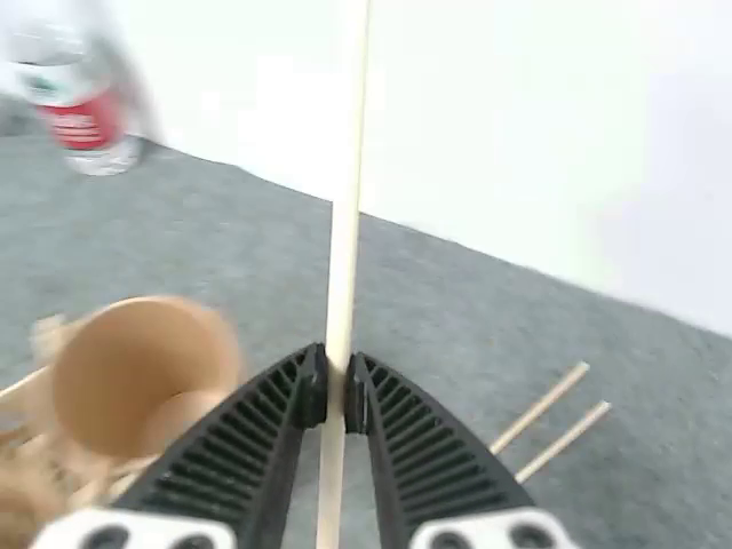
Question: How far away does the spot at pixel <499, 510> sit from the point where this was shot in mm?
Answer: 81 millimetres

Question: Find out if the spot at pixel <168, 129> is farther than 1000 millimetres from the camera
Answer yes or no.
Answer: no

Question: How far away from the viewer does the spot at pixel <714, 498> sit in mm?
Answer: 357 millimetres

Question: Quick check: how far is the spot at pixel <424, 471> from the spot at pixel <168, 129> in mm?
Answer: 565 millimetres

